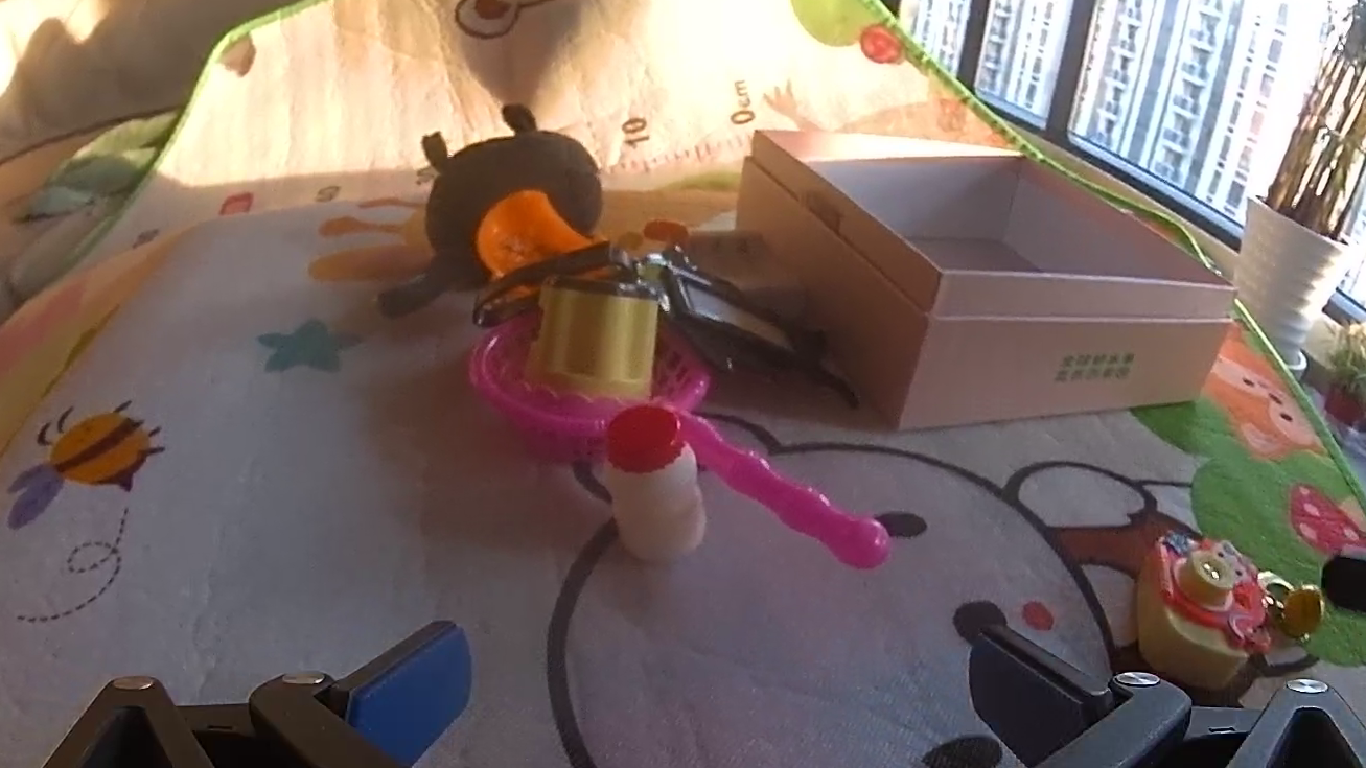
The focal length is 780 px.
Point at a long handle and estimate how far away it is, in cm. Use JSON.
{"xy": [805, 509], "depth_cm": 21.6}
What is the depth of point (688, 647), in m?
0.209
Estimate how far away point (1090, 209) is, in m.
0.419
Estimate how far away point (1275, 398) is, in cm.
38.7
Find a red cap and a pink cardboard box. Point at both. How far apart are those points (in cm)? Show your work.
Red cap: pixel (642, 438), depth ≈ 21.1 cm
Pink cardboard box: pixel (973, 287), depth ≈ 27.3 cm
Offset in the image plane ≈ 12.7 cm
Depth offset = 27.3 - 21.1 = 6.2 cm
Distance = √(offset in the image plane² + depth offset²) = √(12.7² + 6.2²) = 14.1 cm
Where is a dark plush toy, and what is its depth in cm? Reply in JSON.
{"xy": [526, 160], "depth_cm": 34.5}
